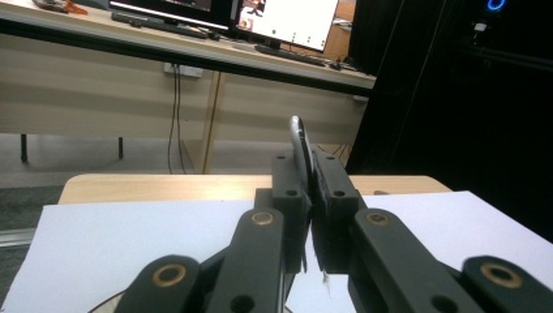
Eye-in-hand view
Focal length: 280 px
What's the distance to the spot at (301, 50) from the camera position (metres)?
1.796 m.
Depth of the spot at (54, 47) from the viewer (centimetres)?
98.4 cm.
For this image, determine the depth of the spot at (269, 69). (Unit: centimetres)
105.9 cm.
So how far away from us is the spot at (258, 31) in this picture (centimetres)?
157.8 cm.
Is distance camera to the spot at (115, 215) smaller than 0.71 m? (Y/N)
Y.
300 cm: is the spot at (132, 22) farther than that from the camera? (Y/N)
N.
